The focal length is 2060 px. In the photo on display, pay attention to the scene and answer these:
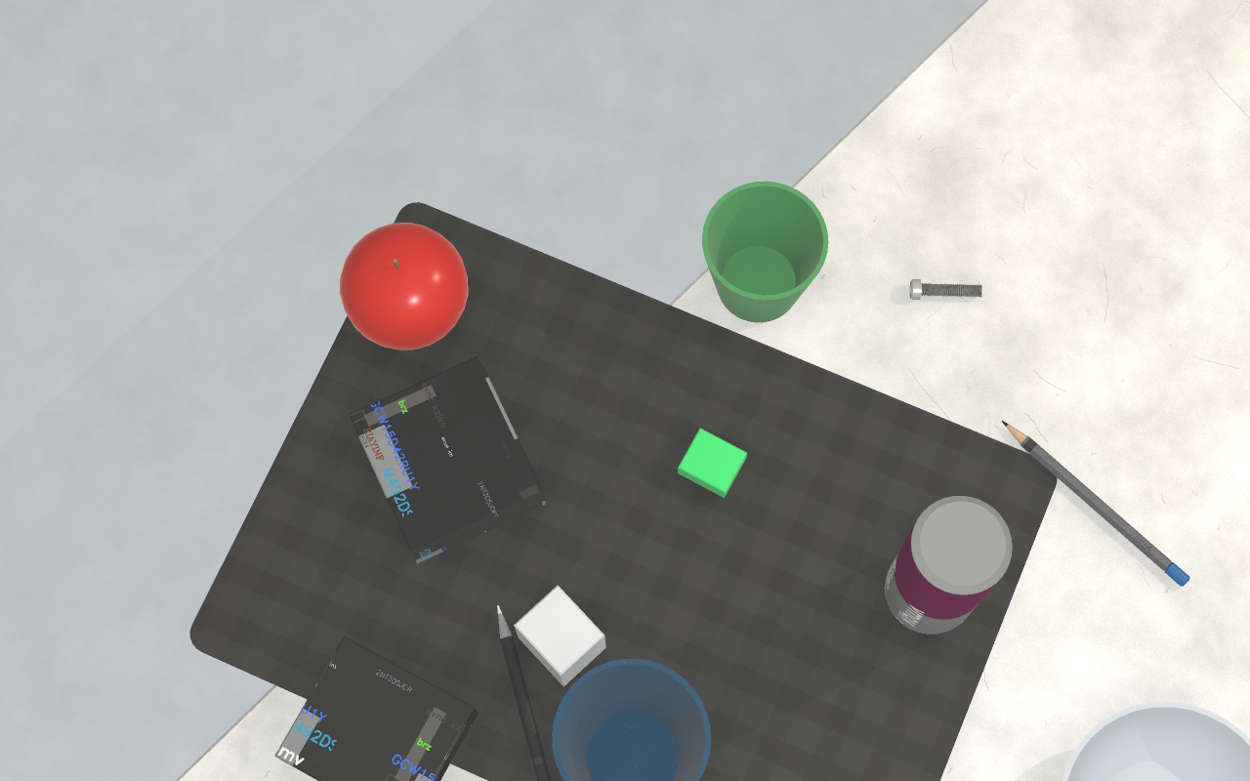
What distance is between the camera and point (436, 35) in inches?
85.65

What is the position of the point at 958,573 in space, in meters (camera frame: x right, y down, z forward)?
(0.174, 0.096, 1.073)

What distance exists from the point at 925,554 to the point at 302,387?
1.107m

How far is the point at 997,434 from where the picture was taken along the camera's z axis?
123.4 cm

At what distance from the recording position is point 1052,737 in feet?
3.883

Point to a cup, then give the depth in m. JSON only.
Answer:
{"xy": [764, 248], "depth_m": 1.264}

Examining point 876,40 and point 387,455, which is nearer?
point 387,455

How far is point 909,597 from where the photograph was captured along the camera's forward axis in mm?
1136

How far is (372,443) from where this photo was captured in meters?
1.197

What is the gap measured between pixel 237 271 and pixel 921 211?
101.2cm

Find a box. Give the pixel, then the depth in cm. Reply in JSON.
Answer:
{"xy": [375, 722], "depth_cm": 115.9}

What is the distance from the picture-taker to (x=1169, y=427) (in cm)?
123.4

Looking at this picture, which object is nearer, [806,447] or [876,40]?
[806,447]

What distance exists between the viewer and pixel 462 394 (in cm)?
120.5

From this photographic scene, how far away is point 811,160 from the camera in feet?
6.994

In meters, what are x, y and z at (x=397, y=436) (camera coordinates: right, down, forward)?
(-0.132, 0.027, 1.198)

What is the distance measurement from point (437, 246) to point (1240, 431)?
49.2cm

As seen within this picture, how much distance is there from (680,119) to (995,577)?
1.146 metres

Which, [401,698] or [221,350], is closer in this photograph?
[401,698]
